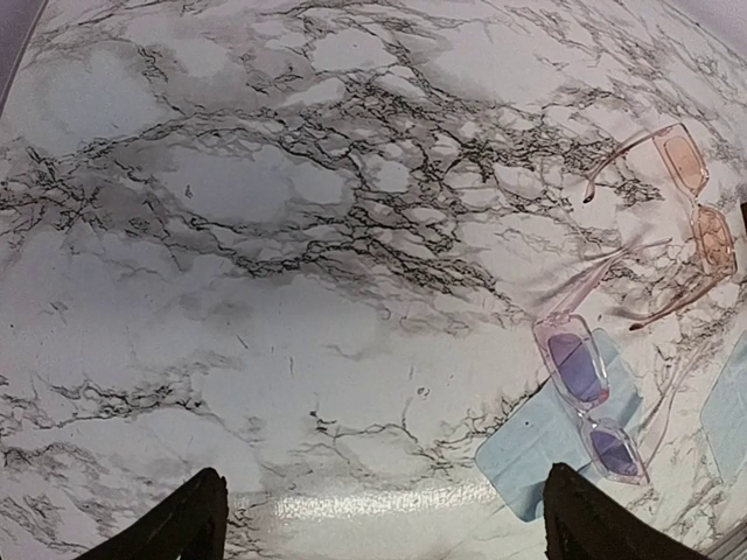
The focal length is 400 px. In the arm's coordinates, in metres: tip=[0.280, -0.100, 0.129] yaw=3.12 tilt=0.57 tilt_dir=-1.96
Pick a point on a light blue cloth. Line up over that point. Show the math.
Light blue cloth: pixel (540, 436)
Spot straight below the gripper: (335, 404)
Offset right in the image: about 0.136 m
Offset up in the image: about -0.035 m
Image right, in the arm's axes = (cos(yaw), sin(yaw)) = (cos(3.12), sin(3.12)) = (-1.000, 0.022)
Image up, in the arm's axes = (-sin(yaw), cos(yaw)) = (-0.022, -1.000)
Move = offset right * image right + offset up * image up = 0.136 * (-1.000, 0.022) + (-0.035) * (-0.022, -1.000) = (-0.135, 0.038) m
New position = tip + move = (0.280, -0.100) + (-0.135, 0.038) = (0.145, -0.062) m
Length of the move = sqrt((-0.135)^2 + 0.038^2) = 0.140 m
Lined up to begin with (within 0.02 m)? 0.140 >= 0.02, so no
